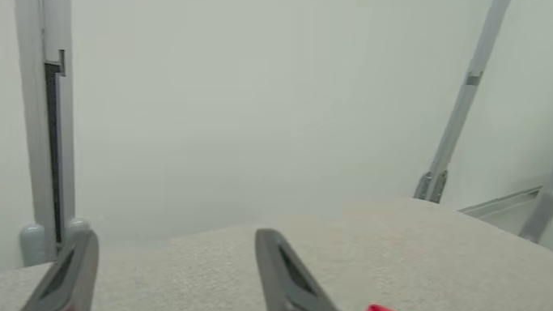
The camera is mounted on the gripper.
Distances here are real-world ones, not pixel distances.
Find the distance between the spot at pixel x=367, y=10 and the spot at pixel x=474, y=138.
Approximately 61.6 centimetres.
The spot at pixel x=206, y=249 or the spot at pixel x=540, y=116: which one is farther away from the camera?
The spot at pixel x=540, y=116.
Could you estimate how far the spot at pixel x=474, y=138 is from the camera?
Approximately 127.7 centimetres.
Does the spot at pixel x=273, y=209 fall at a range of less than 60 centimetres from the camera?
No.
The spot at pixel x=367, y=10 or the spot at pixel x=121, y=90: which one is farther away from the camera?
The spot at pixel x=367, y=10.
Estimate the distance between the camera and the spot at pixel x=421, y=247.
Approximately 45.8 centimetres.
